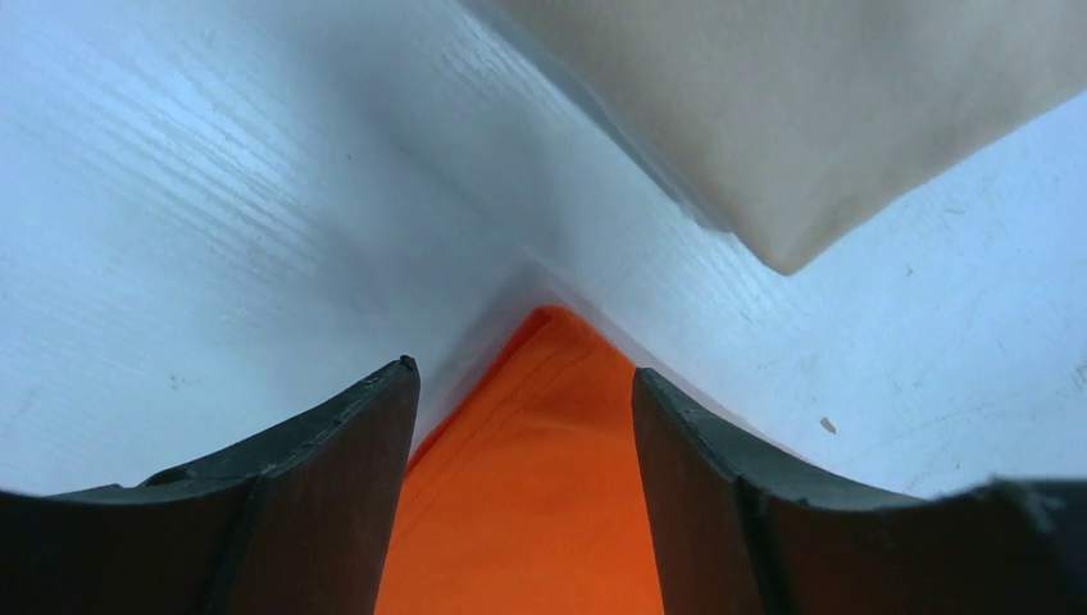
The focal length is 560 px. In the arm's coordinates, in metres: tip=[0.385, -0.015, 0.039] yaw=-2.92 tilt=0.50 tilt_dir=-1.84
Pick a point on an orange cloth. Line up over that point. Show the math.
Orange cloth: at (522, 541)
Going straight down, the gripper lands at: (503, 332)
Gap right in the picture ≈ 0.005 m
Gap up in the picture ≈ -0.093 m
Picture right, in the arm's axes = (cos(yaw), sin(yaw)) = (cos(-2.92), sin(-2.92)) = (-0.976, -0.220)
Picture up, in the arm's axes = (-sin(yaw), cos(yaw)) = (0.220, -0.976)
Move = gap right × picture right + gap up × picture up = 0.005 × (-0.976, -0.220) + (-0.093) × (0.220, -0.976) = (-0.025, 0.090) m
Goal = tip + move = (0.385, -0.015) + (-0.025, 0.090) = (0.360, 0.075) m
Distance to move = √((-0.025)² + 0.090²) = 0.093 m
Lined up before moving (within 0.02 m)? 0.093 ≥ 0.02, so no
